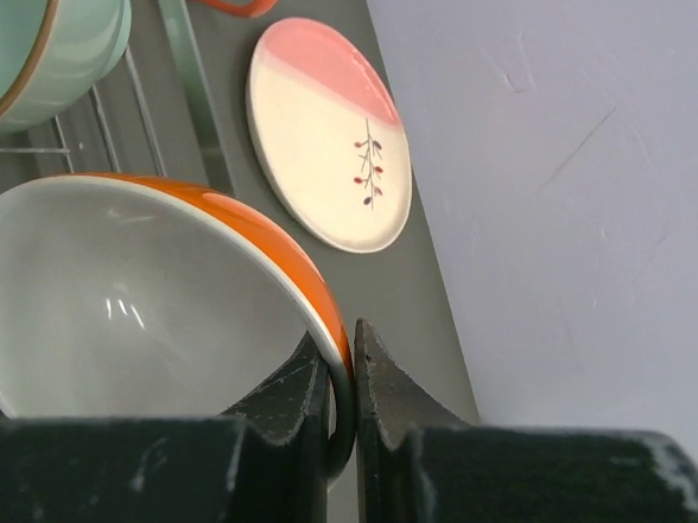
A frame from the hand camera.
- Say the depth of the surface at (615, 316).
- Estimated at 46.1 cm.
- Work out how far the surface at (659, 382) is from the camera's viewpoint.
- The surface at (659, 382) sits about 44.9 cm away.
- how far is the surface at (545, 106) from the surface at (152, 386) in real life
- Close to 45.1 cm.
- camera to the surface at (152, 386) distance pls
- It's about 16.2 cm away.
